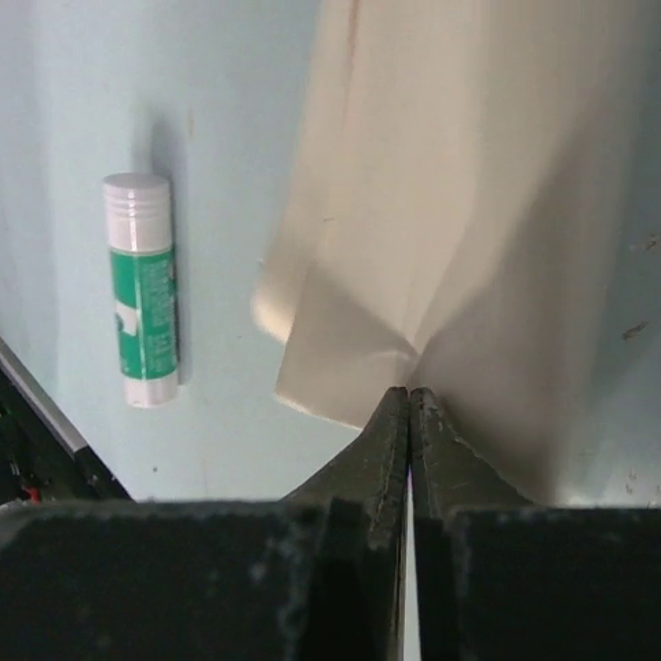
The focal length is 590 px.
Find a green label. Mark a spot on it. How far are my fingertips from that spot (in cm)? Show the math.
Where the fingertips would meet: pixel (408, 401), depth ≈ 14.9 cm
Green label: pixel (145, 271), depth ≈ 19.4 cm
Forward = object depth - fingertip depth = 19.4 - 14.9 = 4.5 cm
Right of the fingertips ≈ -8.7 cm
Down from the fingertips ≈ -3.7 cm
Straight-line distance = sqrt(forward^2 + right^2 + down^2) = sqrt(4.5^2 + (-8.7)^2 + (-3.7)^2) = 10.5 cm
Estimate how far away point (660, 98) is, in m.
0.099
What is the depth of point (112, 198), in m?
0.184
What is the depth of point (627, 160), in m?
0.105
